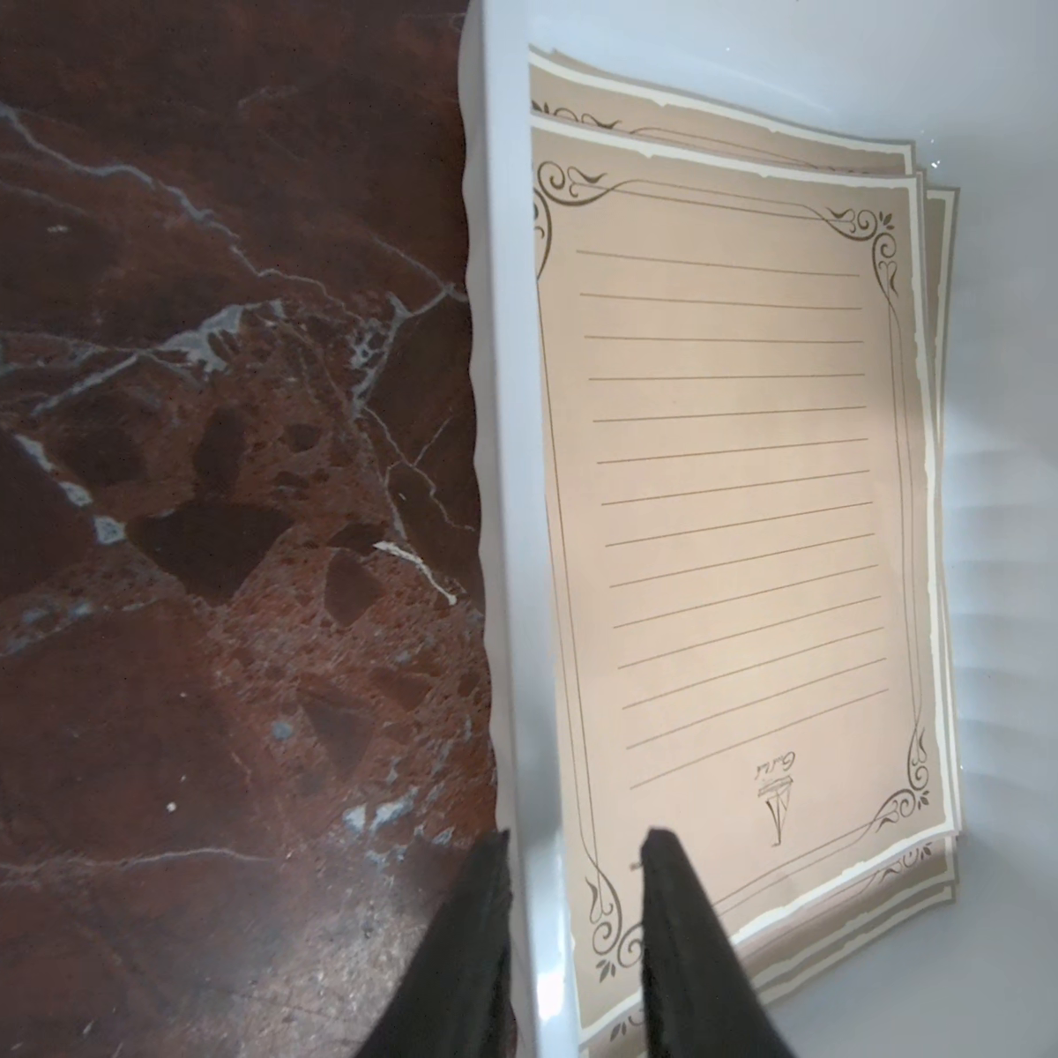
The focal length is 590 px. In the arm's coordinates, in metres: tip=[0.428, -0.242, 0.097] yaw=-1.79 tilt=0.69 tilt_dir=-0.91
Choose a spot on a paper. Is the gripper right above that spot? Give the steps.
Paper: pixel (731, 280)
Going straight down, the gripper lands at: (547, 831)
Error right in the image ≈ 0.097 m
Error up in the image ≈ 0.135 m
Image right, in the arm's axes = (cos(yaw), sin(yaw)) = (cos(-1.79), sin(-1.79)) = (-0.217, -0.976)
Image up, in the arm's axes = (-sin(yaw), cos(yaw)) = (0.976, -0.217)
Move = error right × image right + error up × image up = 0.097 × (-0.217, -0.976) + 0.135 × (0.976, -0.217) = (0.111, -0.124) m
New position = tip + move = (0.428, -0.242) + (0.111, -0.124) = (0.539, -0.366) m
Length of the move = √(0.111² + (-0.124)²) = 0.166 m
Lined up (within 0.02 m)? 0.166 ≥ 0.02, so no
